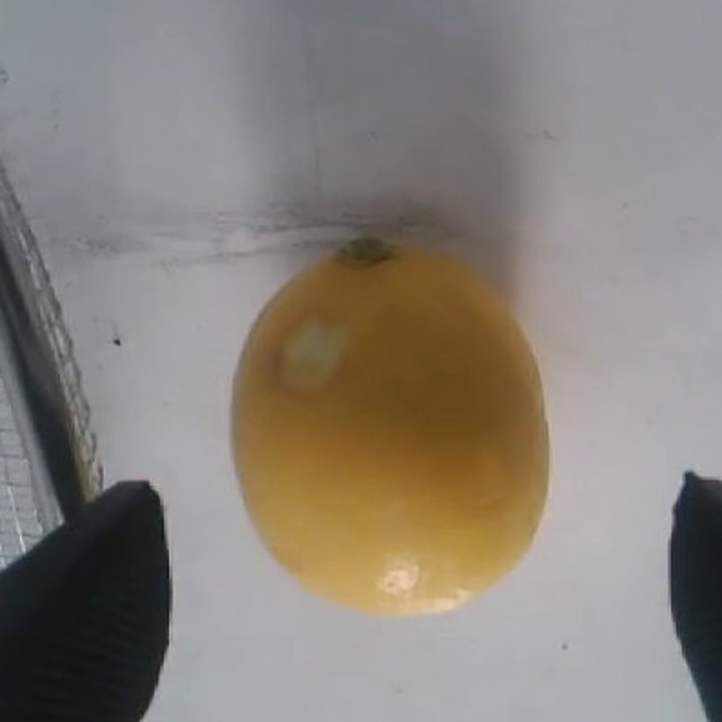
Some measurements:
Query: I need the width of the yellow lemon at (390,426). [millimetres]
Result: That'd be about 51 millimetres.
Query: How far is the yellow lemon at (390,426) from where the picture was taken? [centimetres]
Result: The yellow lemon at (390,426) sits about 13.1 centimetres away.
